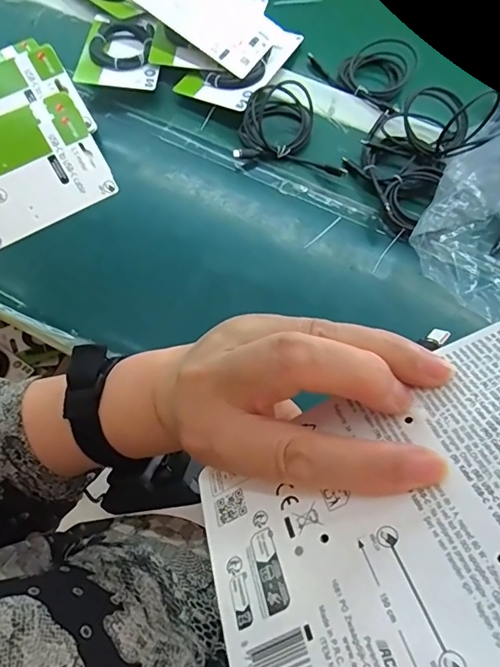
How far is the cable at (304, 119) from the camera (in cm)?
55.2
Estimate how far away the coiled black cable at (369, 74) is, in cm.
61.4
